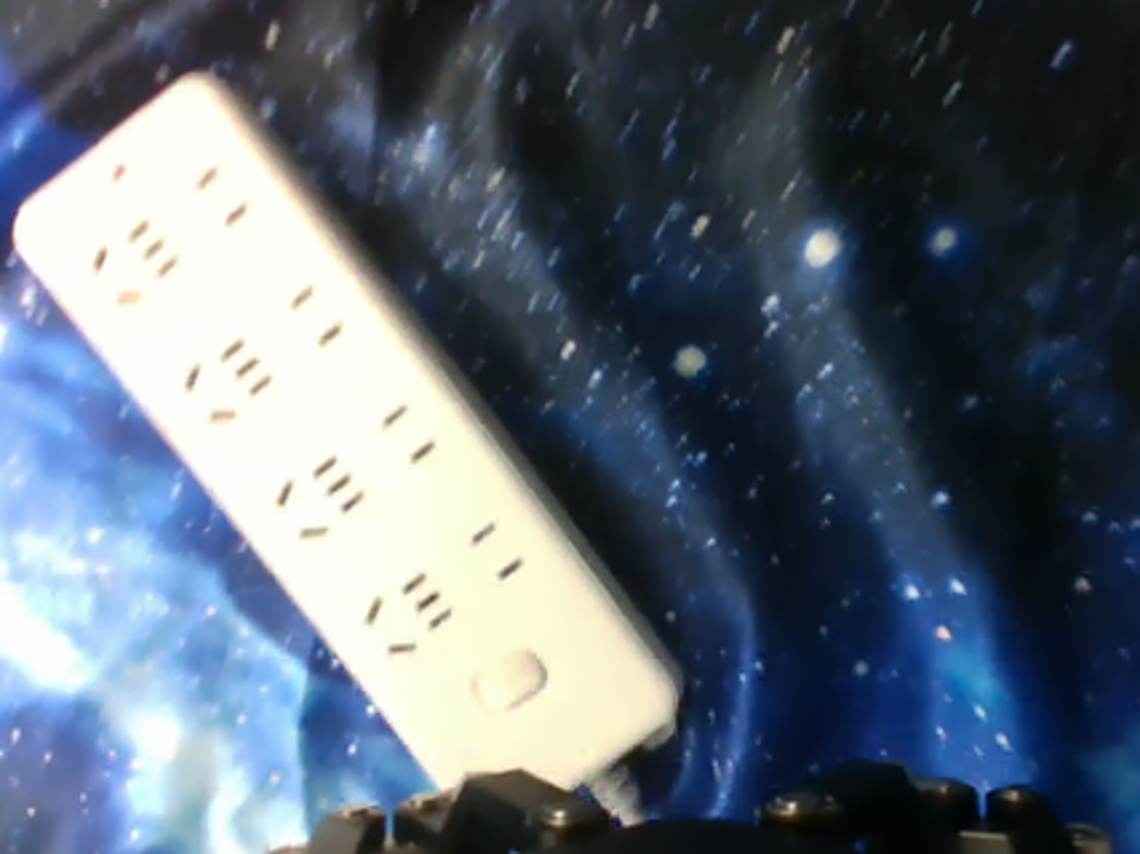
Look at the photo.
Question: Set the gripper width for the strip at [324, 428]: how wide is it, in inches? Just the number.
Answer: 3.0

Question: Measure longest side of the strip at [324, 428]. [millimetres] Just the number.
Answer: 227

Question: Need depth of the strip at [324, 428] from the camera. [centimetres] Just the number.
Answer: 34.4

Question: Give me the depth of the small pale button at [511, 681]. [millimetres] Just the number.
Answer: 347

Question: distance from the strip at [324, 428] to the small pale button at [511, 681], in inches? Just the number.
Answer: 3.5

